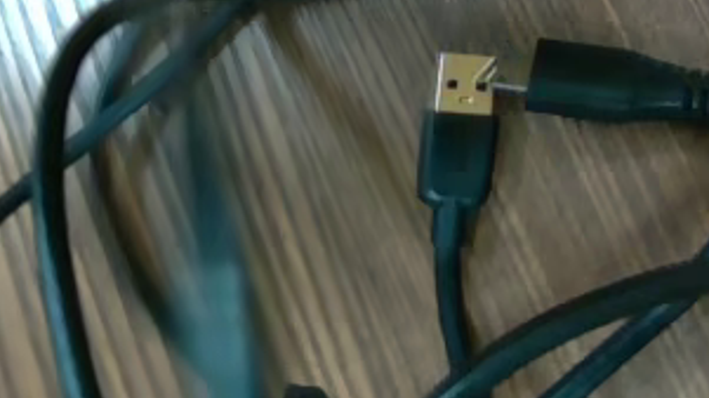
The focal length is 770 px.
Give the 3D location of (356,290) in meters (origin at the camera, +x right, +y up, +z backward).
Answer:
(0.000, -0.021, -0.178)

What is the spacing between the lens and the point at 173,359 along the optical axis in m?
0.196

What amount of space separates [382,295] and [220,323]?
1.69 inches

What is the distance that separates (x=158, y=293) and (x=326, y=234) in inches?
1.94

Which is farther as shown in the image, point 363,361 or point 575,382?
point 363,361

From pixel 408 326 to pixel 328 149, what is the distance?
0.143 ft

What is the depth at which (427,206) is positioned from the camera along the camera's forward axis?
0.171 meters

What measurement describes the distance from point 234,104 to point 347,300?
0.054 m

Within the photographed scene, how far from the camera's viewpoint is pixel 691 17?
152mm

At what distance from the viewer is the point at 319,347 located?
182 millimetres

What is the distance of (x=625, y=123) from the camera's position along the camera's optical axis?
0.157 meters

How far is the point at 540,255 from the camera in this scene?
165mm

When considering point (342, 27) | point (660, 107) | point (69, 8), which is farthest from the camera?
point (69, 8)

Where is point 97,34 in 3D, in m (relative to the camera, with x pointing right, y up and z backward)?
(-0.068, 0.043, -0.193)

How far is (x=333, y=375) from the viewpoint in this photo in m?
0.182

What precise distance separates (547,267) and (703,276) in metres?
0.039

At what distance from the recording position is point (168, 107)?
0.189 meters

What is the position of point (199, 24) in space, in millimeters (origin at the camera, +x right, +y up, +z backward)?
(-39, 43, -184)

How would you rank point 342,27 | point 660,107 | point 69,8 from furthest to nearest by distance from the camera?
point 69,8, point 342,27, point 660,107

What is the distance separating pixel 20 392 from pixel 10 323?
2.0cm

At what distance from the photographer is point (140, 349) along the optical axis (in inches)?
7.83

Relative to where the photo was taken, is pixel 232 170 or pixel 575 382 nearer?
pixel 575 382

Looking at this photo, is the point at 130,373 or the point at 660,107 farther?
the point at 130,373
